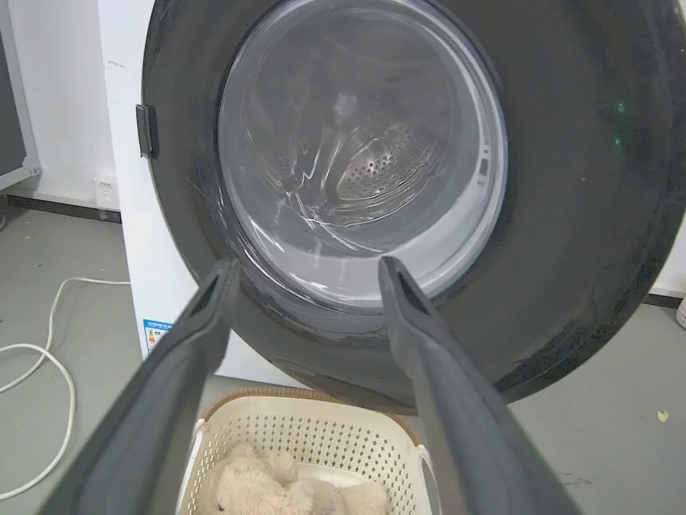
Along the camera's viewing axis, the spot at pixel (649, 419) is 0.79 m out.
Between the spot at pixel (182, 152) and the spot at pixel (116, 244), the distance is 0.76 m.
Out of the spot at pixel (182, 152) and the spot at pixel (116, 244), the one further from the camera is the spot at pixel (116, 244).
